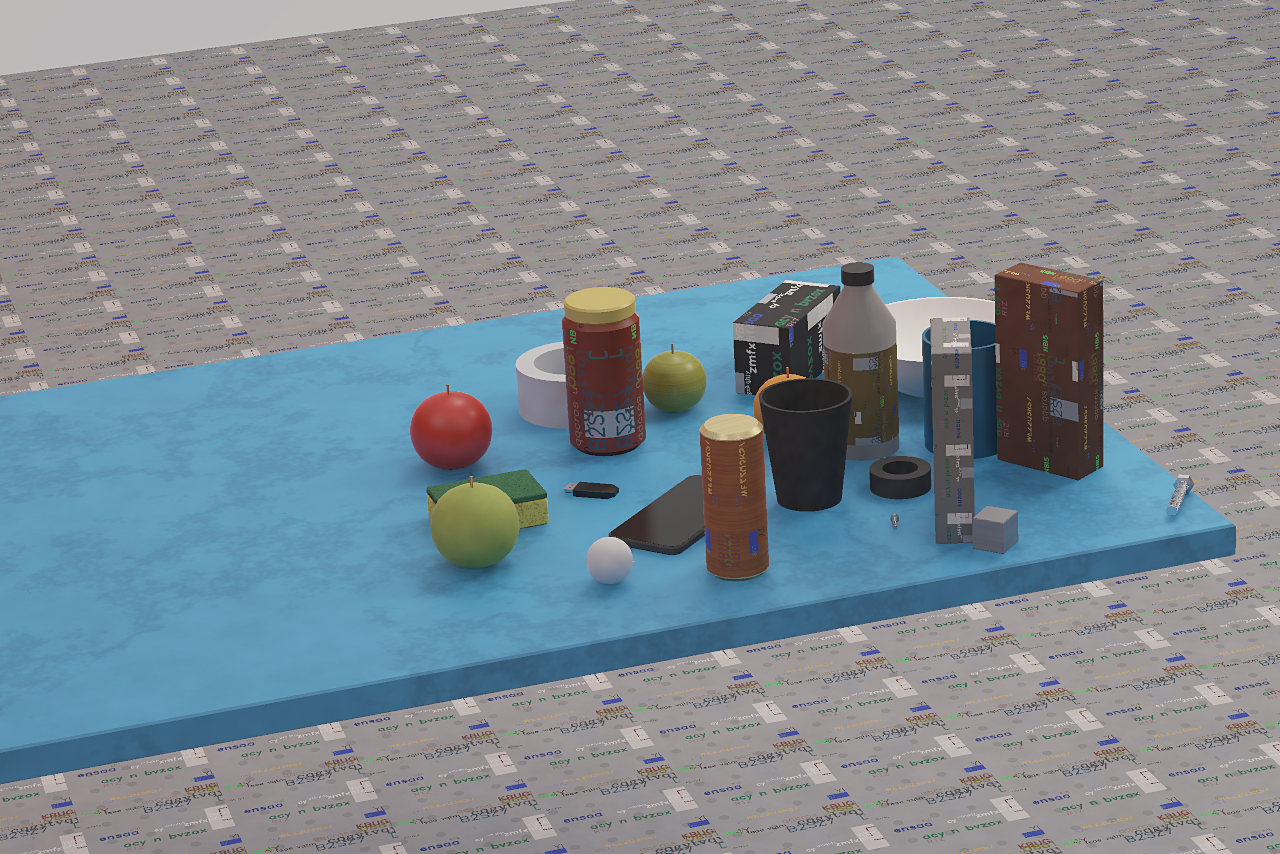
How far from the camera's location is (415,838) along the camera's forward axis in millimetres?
3884

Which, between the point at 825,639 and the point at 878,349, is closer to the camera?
the point at 878,349

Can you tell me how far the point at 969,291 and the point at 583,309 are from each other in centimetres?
258.3

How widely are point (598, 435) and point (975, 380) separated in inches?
13.80

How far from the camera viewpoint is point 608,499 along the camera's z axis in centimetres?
298.4

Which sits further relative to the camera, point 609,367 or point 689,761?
point 689,761

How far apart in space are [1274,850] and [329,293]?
242.4cm

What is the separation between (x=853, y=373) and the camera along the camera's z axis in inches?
118.30

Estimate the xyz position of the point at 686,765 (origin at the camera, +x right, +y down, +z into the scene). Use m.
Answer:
(0.056, 0.408, 4.017)

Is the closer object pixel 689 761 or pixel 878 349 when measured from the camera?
pixel 878 349

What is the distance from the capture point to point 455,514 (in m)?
2.822

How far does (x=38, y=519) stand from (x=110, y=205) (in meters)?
3.298

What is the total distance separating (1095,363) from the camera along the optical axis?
9.661ft

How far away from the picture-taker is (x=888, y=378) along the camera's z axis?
9.895 feet

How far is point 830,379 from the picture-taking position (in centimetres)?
302.3

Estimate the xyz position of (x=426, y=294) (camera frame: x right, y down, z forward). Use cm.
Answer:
(-36.4, -22.6, 567.3)

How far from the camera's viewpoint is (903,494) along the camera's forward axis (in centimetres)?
294.6
